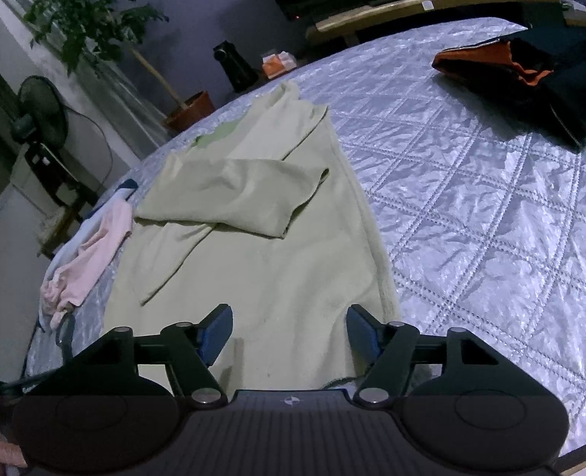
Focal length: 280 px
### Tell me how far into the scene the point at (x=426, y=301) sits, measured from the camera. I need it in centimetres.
14.4 cm.

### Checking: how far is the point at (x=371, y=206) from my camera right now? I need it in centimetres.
20.6 cm.

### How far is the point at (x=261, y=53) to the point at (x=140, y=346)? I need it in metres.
1.505 m.

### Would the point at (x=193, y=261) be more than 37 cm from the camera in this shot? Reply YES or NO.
NO.

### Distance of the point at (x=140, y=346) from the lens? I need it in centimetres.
7.8 cm.

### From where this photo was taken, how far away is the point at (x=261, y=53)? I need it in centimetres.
121.9 cm.

